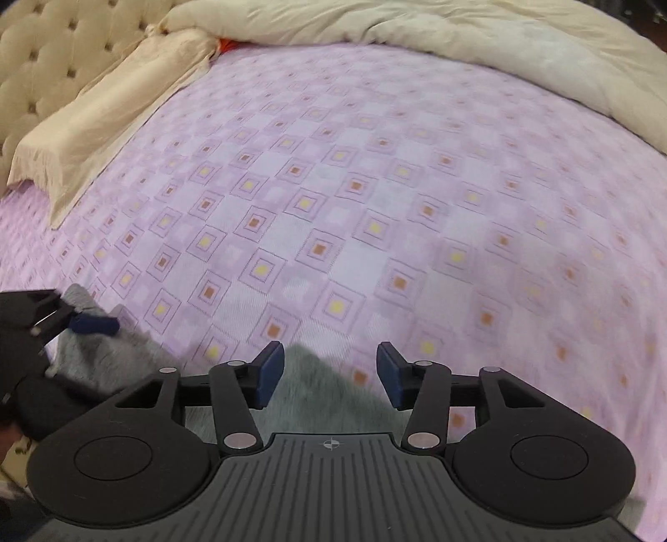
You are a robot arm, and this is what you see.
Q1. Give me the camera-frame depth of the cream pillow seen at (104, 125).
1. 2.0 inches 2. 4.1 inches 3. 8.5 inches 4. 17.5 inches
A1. 4

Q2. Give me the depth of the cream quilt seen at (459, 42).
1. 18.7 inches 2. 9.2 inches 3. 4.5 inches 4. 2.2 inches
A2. 1

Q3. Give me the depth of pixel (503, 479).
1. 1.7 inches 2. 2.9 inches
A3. 1

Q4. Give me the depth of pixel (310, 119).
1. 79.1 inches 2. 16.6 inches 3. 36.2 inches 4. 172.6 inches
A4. 2

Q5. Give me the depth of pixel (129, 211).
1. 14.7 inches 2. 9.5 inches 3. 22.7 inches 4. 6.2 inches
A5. 1

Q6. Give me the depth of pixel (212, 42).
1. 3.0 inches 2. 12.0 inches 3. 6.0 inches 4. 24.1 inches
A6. 4

